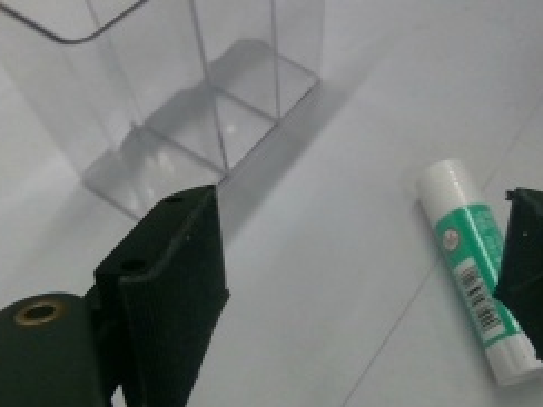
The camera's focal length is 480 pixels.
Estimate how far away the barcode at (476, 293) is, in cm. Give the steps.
Physical span: about 3.1 cm
Edges: (463, 263), (495, 337)
Span in pixels = sqrt((495 - 463)^2 + (337 - 263)^2) = 81 px
Depth = focal length * physical span / span in pixels = 480 * 3.1 / 81 = 18.4 cm
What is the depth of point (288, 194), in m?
0.231
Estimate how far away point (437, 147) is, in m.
0.249
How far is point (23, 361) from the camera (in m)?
0.065
